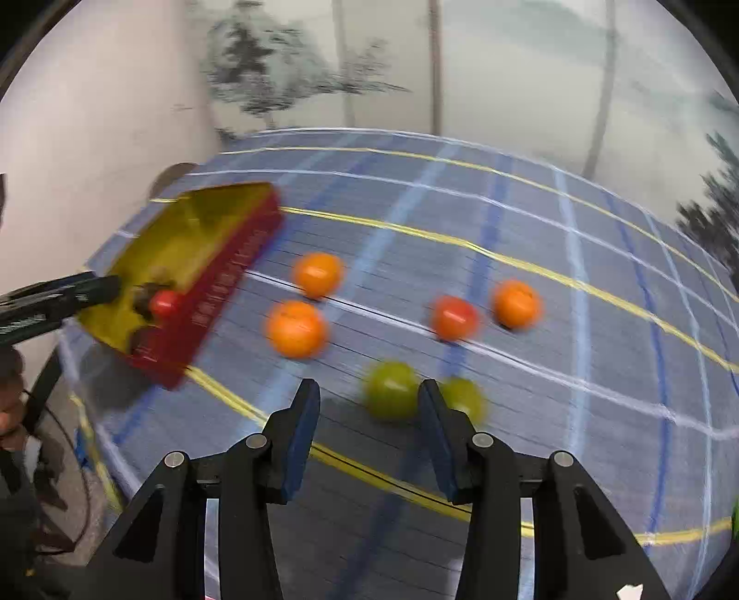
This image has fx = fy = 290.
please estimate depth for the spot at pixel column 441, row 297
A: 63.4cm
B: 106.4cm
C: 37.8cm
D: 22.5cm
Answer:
D: 22.5cm
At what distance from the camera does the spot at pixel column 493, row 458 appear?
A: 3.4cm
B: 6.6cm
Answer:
B: 6.6cm
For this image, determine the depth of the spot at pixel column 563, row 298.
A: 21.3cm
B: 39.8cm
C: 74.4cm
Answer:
A: 21.3cm
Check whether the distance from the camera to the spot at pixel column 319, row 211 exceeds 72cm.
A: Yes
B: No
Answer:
B: No
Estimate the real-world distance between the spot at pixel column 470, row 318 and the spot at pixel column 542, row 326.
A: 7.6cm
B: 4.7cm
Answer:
A: 7.6cm
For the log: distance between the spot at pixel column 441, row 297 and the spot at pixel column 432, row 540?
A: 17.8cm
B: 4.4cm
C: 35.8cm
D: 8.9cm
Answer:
A: 17.8cm
